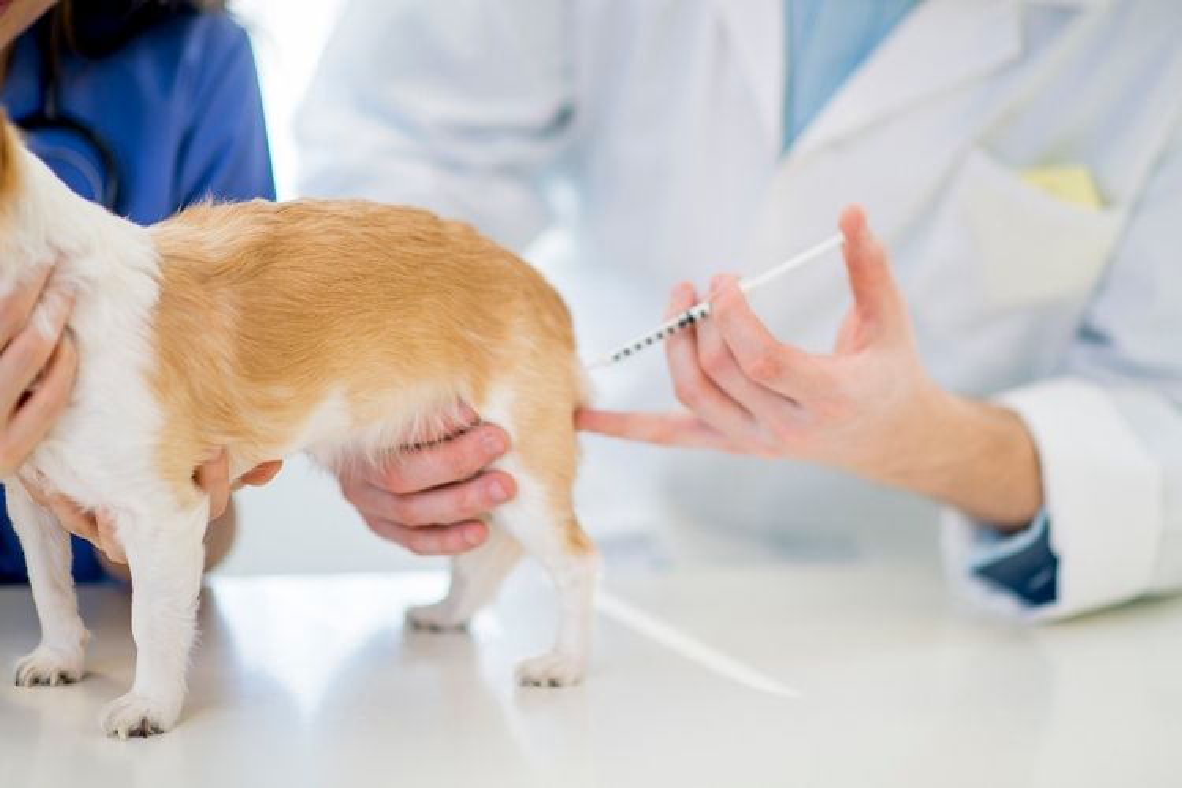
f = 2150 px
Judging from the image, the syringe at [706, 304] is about 0.15 metres long.
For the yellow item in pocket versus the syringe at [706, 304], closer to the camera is the syringe.
